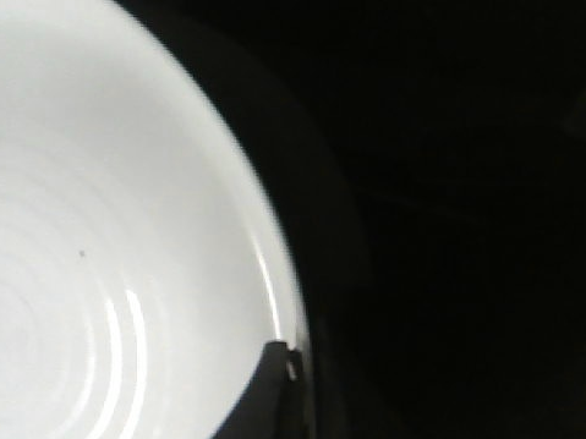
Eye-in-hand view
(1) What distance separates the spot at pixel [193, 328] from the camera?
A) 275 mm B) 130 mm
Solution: B
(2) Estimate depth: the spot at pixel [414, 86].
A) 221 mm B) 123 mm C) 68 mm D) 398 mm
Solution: B
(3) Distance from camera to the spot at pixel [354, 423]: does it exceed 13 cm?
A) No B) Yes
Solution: A
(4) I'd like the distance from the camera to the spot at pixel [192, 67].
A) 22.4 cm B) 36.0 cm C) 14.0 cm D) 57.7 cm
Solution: C
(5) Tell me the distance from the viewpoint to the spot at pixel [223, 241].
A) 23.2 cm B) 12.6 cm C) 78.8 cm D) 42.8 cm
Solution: B
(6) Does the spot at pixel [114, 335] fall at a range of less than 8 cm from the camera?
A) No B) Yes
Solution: A
